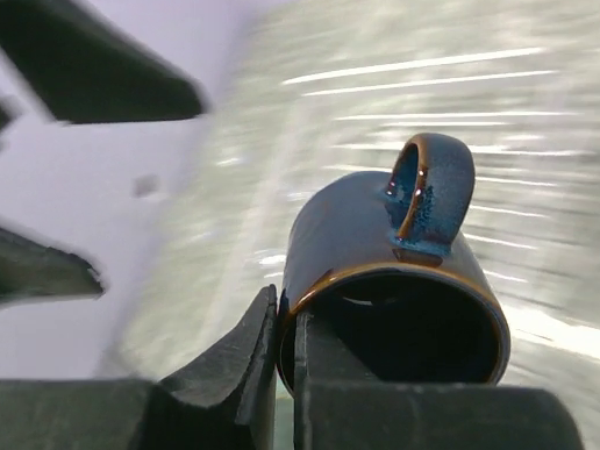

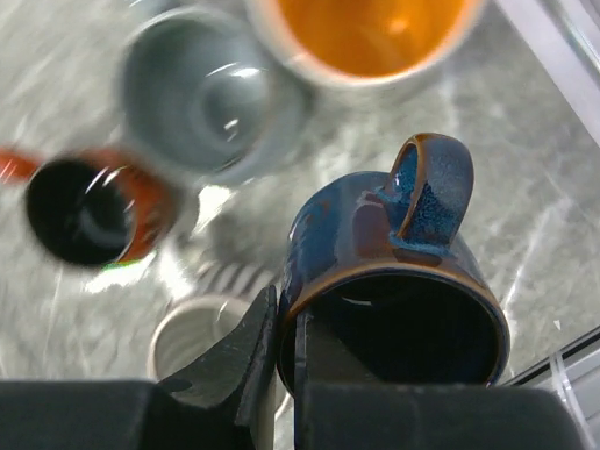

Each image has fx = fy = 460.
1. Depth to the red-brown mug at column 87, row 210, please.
Around 319 mm.
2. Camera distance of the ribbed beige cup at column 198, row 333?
Depth: 298 mm.
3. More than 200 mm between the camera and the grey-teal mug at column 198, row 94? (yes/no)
yes
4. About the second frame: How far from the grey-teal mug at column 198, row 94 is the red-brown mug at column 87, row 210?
They're about 111 mm apart.
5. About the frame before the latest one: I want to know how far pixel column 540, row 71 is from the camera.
440 mm from the camera.
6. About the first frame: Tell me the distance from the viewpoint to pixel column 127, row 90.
Estimated at 174 mm.
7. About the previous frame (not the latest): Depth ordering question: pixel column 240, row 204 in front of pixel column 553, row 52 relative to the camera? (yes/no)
no
